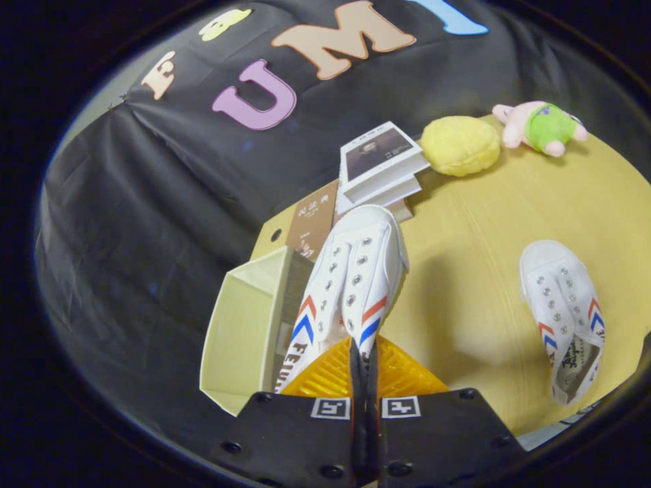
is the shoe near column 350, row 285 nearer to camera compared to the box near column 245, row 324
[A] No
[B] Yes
[B] Yes

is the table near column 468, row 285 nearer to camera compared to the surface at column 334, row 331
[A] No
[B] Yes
[A] No

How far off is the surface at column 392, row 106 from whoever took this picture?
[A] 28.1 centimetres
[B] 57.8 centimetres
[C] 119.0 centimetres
[B] 57.8 centimetres

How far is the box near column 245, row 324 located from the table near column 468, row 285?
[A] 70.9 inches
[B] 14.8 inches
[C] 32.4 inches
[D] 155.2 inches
[B] 14.8 inches

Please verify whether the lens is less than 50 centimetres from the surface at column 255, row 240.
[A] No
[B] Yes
[A] No

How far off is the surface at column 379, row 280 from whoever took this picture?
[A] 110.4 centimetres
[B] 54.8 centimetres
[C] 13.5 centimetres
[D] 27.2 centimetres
[C] 13.5 centimetres

